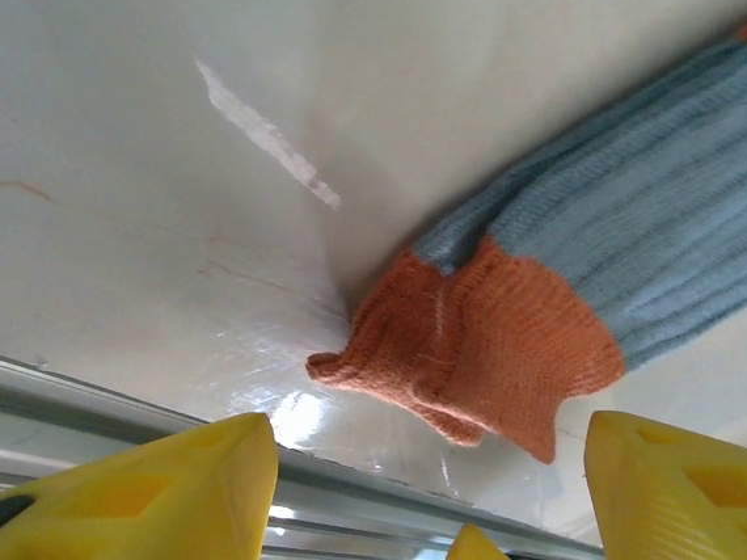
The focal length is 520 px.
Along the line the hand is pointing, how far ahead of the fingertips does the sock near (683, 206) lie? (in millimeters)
27 mm.
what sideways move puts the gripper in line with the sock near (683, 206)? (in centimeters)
Right by 5.1 cm.
